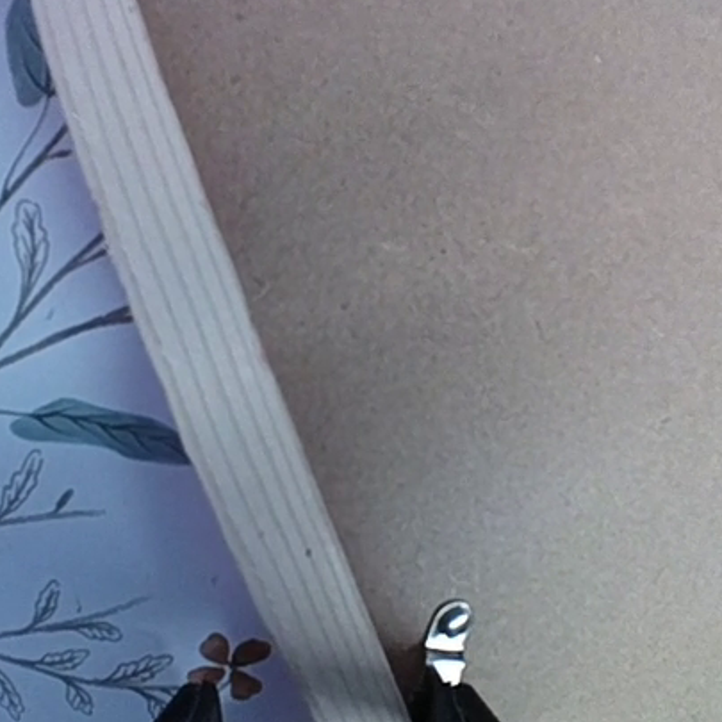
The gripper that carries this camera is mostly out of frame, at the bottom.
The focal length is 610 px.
Q1. Looking at the gripper, is the small metal clip seen at (446, 635) off to its left or its right?
A1. right

